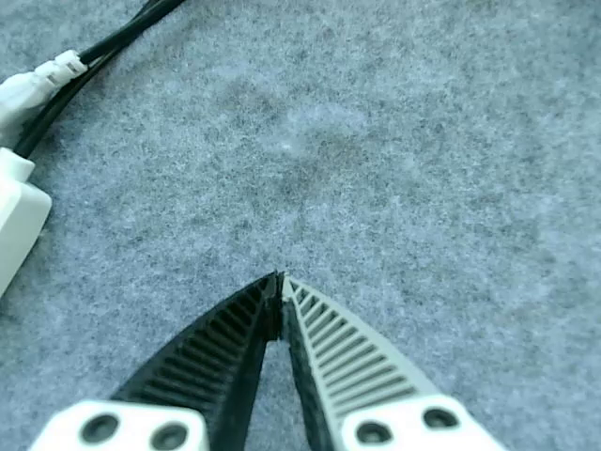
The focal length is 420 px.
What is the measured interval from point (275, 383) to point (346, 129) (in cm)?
8.2

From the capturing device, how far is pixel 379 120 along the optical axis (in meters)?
0.134

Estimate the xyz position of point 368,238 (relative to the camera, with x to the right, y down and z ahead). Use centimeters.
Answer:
(2.1, 0.4, 13.2)

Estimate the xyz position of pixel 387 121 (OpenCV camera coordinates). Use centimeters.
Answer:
(2.7, -3.3, 13.3)

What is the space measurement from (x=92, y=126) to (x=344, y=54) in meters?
0.087

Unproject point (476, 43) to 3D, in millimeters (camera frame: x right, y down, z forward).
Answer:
(54, -56, 132)

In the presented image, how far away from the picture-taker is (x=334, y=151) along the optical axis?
5.29 inches

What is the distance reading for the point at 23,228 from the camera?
13.4cm

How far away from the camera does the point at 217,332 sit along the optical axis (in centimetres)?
10.0

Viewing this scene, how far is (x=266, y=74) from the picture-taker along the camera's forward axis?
13.8 cm

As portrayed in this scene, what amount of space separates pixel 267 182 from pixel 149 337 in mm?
63

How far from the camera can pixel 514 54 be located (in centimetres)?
13.0

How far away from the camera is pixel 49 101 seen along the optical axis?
143mm

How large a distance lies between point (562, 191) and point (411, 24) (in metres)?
0.068

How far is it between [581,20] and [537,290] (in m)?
0.084

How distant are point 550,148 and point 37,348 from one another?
0.175 m

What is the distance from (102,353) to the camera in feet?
0.455

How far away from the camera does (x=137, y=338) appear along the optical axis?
0.138 meters
